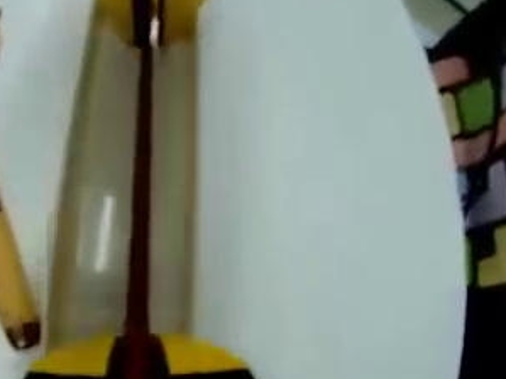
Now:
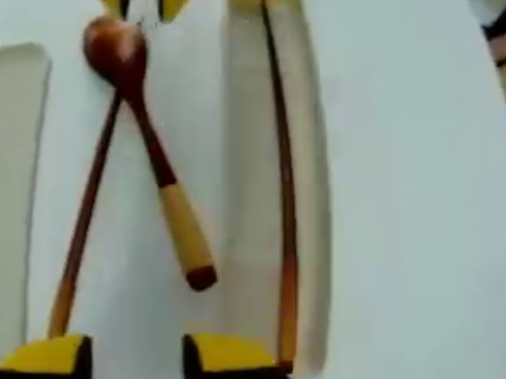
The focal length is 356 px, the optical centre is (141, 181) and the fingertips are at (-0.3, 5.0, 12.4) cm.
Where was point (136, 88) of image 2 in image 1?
out of view
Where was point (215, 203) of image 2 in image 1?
[46, 232]
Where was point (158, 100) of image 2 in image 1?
out of view
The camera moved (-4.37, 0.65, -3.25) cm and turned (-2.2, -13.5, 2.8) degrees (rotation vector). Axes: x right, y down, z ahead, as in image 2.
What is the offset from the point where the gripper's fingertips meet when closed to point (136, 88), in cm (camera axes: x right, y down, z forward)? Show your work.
Match in image 1: out of view, so can't triangulate
Estimated depth ~ 20.2 cm
Right of the camera = (x - centre x) * depth / focal length = (136 - 141) * 20.2 / 356 = -0.3 cm
Down from the camera = (y - centre y) * depth / focal length = (88 - 181) * 20.2 / 356 = -5.3 cm
Offset = (right, down, depth) - fingertips = (-0.3, -5.3, 20.2) - (-0.3, 5.0, 12.4) = (0.0, -10.3, 7.8) cm
If I closed now, would that point be between the fingertips? no
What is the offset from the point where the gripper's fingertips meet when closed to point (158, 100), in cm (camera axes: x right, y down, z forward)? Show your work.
Match in image 1: out of view, so can't triangulate
Estimated depth ~ 20.5 cm
Right of the camera = (x - centre x) * depth / focal length = (158 - 141) * 20.5 / 356 = 1.0 cm
Down from the camera = (y - centre y) * depth / focal length = (100 - 181) * 20.5 / 356 = -4.7 cm
Offset = (right, down, depth) - fingertips = (1.0, -4.7, 20.5) - (-0.3, 5.0, 12.4) = (1.3, -9.7, 8.1) cm
If I closed now, would that point be between the fingertips? no
